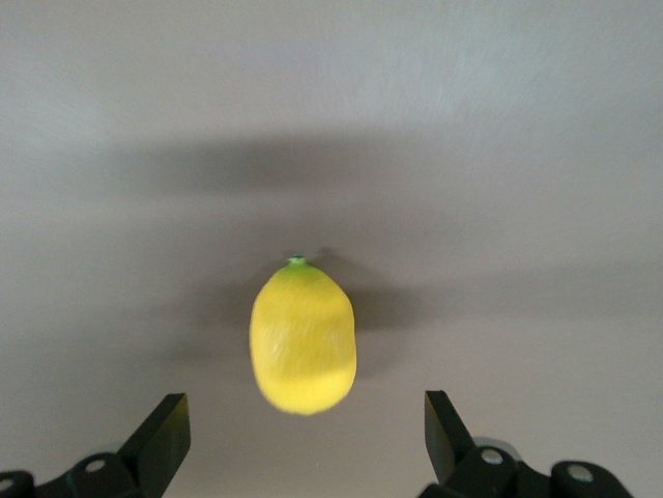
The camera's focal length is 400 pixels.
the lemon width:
2.4 inches
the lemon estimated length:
3.7 inches
